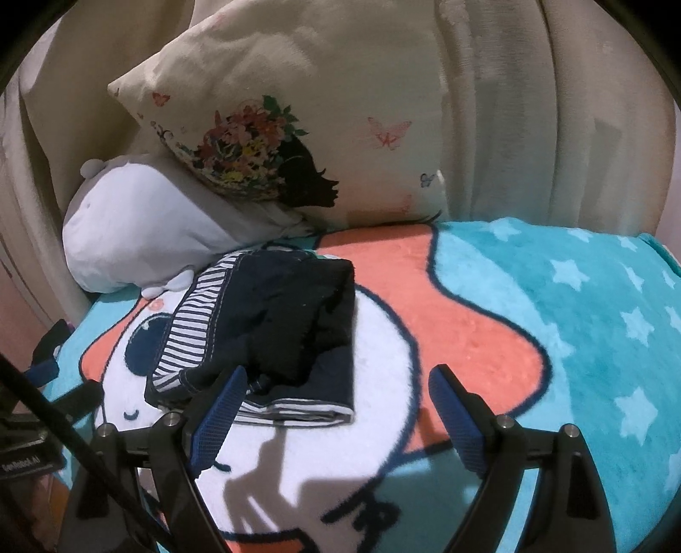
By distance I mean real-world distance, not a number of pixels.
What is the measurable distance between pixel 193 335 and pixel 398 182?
231 millimetres

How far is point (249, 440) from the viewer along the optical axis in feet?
0.48

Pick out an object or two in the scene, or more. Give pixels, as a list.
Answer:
- cream curtain (531,106)

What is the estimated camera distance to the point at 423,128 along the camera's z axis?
19.4 centimetres

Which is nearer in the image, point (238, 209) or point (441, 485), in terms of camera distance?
point (441, 485)

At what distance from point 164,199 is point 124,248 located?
3.30 inches

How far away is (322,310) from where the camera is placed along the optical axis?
16.4 cm

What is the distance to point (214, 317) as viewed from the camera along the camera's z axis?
0.17m

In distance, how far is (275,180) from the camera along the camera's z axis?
238 millimetres

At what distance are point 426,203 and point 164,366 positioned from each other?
299mm

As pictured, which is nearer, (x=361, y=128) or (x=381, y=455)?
(x=381, y=455)

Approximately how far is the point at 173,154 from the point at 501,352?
392 millimetres

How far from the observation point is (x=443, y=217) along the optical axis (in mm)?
303

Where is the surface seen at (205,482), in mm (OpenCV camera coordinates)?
(-87, 126, 123)

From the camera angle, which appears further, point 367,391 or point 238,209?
point 238,209

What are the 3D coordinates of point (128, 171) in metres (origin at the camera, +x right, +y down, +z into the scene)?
(-0.269, -0.158, 0.230)

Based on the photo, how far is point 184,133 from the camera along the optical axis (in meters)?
0.20

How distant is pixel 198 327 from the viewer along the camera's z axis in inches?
6.71
